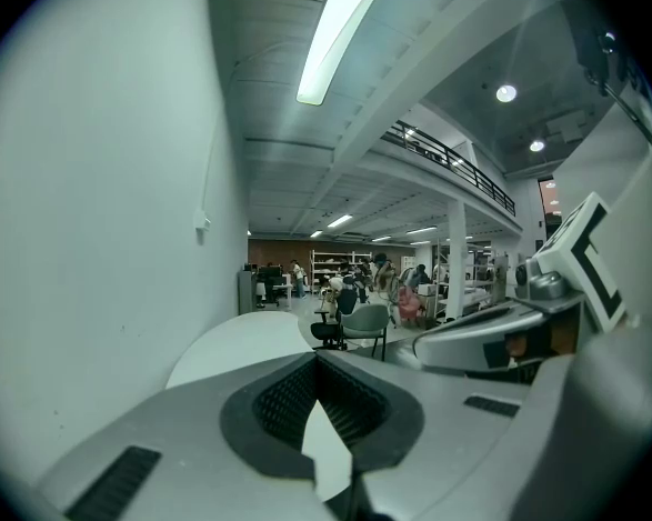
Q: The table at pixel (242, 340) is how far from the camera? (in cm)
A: 70.0 centimetres
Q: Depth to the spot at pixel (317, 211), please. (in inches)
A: 165.7 inches
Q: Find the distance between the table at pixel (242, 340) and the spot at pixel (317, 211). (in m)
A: 3.876 metres
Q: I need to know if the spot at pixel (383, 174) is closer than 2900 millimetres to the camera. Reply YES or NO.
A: YES
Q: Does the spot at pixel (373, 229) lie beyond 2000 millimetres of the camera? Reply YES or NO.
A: YES
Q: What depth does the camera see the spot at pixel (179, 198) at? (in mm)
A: 498 millimetres
